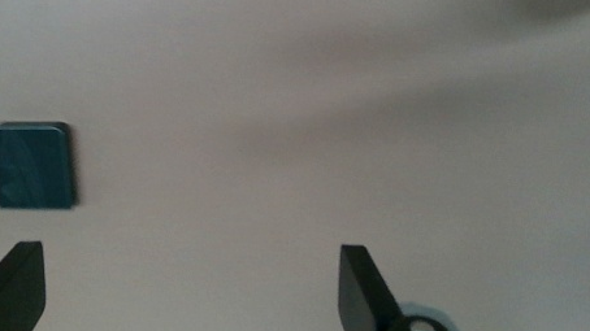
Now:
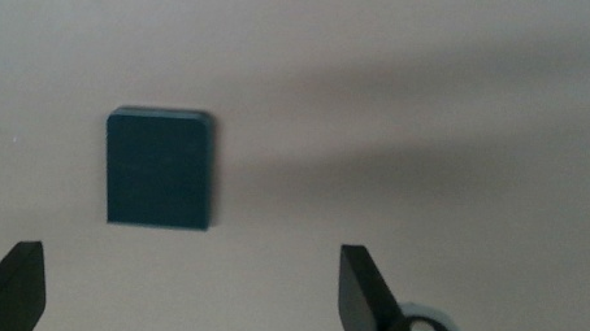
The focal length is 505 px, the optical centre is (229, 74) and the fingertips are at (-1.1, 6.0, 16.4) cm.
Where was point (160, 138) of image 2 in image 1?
[29, 145]
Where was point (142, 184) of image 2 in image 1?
[21, 180]
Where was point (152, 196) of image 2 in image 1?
[28, 188]
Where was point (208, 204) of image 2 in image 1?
[70, 190]
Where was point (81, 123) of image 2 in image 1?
out of view
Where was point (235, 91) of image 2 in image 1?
[84, 107]
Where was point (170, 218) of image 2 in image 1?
[43, 203]
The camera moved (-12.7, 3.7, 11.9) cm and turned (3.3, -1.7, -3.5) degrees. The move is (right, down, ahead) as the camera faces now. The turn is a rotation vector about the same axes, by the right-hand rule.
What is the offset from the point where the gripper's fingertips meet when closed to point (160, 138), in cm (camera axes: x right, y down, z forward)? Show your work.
In image 1: (29, 145)
Lens distortion: small
With the camera's turn undone = (29, 145) rotated by (-3.3, 1.7, 3.5) degrees = (40, 162)
Shift in x = 40 - 160 = -120 px
Pixels from centre = 40 - 229 = -189 px
Depth = (focal length × move right - pixels from centre × move ahead) / shift = (505 × (-12.7) - (-189) × 11.9) / (-120) = (-6413.5 - (-2249.1)) / (-120) = -4164.4 / (-120) = 34.7 cm
Right of the camera = (x - centre x) × depth / focal length = (160 - 229) × 34.7 / 505 = -4.7 cm
Down from the camera = (y - centre y) × depth / focal length = (138 - 74) × 34.7 / 505 = 4.4 cm
Offset = (right, down, depth) - fingertips = (-4.7, 4.4, 34.7) - (-1.1, 6.0, 16.4) = (-3.6, -1.6, 18.3) cm
Would closing now pinch that exact spot? no
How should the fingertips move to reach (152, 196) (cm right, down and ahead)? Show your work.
In image 1: (28, 188)
Lens distortion: small
With the camera's turn undone = (28, 188) rotated by (-3.3, 1.7, 3.5) degrees = (35, 205)
Shift in x = 35 - 152 = -117 px
Pixels from centre = 35 - 229 = -194 px
Depth = (focal length × move right - pixels from centre × move ahead) / shift = (505 × (-12.7) - (-194) × 11.9) / (-117) = (-6413.5 - (-2308.6)) / (-117) = -4104.9 / (-117) = 35.1 cm
Right of the camera = (x - centre x) × depth / focal length = (152 - 229) × 35.1 / 505 = -5.4 cm
Down from the camera = (y - centre y) × depth / focal length = (196 - 74) × 35.1 / 505 = 8.5 cm
Offset = (right, down, depth) - fingertips = (-5.4, 8.5, 35.1) - (-1.1, 6.0, 16.4) = (-4.3, 2.5, 18.7) cm
Would closing now pinch that exact spot? no
